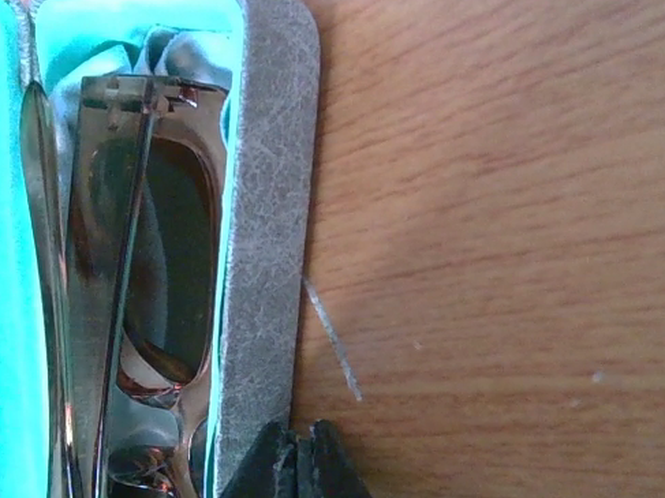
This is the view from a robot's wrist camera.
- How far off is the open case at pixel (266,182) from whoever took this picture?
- 7.7 centimeters
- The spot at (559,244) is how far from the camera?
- 6.4 centimeters
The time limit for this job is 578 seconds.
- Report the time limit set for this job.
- 578 seconds
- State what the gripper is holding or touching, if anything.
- The gripper doesn't appear to be holding anything, though its tips overlap the case's edge in view, so contact with it can't be ruled out.
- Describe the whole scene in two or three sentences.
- An open grey case with a bright turquoise lining sits on the left, holding a pair of brown translucent glasses. The rest of the view is a wood-grain surface with a few pale marks on it. Dark gripper tips show at the bottom edge.
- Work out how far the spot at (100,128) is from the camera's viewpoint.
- 9.2 centimeters
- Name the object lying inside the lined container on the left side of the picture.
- A pair of glasses
